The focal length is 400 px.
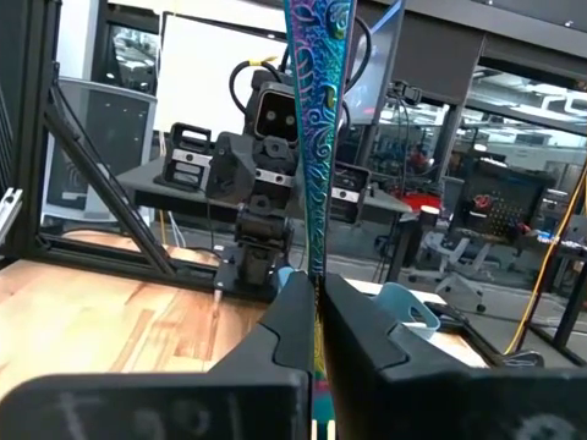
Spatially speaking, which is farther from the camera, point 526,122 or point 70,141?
point 526,122

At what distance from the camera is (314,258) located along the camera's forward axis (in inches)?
3.90

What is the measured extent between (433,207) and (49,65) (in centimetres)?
226.0

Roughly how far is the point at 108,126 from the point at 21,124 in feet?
4.723

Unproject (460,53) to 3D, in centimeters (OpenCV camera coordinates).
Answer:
(140.0, -140.3, 334.4)

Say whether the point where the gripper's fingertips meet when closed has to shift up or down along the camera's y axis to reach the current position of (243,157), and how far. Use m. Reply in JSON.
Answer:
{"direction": "up", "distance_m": 0.069}

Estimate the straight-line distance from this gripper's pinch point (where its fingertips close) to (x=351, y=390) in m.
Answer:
0.040

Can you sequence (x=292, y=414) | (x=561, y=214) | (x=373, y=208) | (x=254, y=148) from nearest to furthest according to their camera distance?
(x=292, y=414)
(x=254, y=148)
(x=373, y=208)
(x=561, y=214)

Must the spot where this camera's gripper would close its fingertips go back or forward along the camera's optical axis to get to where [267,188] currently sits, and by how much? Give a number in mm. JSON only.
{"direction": "forward", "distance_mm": 255}

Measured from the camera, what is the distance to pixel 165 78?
314.0 cm

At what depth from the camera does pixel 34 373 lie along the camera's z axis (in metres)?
0.370

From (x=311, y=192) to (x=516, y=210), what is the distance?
2.464 metres

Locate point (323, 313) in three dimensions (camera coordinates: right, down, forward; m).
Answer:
(0.007, 0.021, 0.088)

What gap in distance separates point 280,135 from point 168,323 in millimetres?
298

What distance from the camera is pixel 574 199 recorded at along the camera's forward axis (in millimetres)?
2359

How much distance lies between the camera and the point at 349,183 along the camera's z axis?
1.233 ft

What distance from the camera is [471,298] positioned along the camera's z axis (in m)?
3.360

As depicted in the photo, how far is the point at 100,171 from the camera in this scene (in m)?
0.582

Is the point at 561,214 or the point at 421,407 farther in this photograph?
the point at 561,214

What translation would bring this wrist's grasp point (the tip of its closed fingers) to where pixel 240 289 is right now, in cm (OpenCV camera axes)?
(-9.1, 9.0, 50.9)

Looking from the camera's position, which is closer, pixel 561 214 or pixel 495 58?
pixel 561 214

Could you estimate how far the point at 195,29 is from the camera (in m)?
3.100

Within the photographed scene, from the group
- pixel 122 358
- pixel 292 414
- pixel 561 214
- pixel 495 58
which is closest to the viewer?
pixel 292 414

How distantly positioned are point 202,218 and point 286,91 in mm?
705

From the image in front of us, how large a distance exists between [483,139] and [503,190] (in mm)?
1689

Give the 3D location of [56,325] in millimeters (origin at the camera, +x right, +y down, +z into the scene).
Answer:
(-276, 123, 451)

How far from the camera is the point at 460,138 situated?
3.653m
